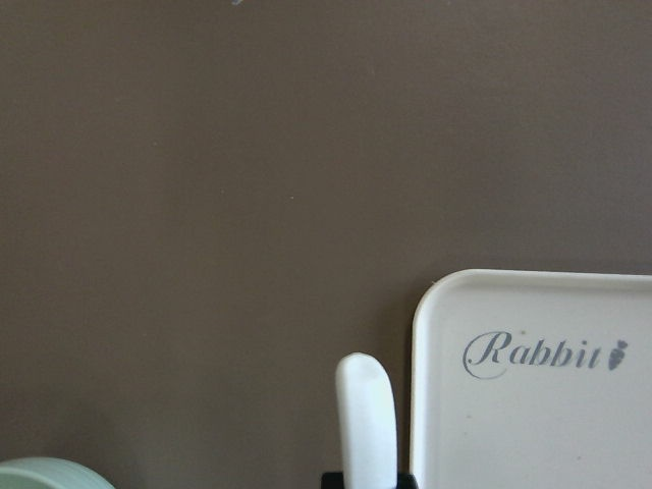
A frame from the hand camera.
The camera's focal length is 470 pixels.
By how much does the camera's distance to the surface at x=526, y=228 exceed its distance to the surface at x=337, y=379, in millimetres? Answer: My estimate is 124mm.
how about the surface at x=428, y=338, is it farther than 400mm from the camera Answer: no
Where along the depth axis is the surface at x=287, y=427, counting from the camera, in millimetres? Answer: About 285mm.
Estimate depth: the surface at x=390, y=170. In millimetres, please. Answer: Maybe 277mm.
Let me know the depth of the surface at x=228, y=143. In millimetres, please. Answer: It's roughly 290mm from the lens.
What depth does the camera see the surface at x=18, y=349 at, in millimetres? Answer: Somewhere near 309mm.
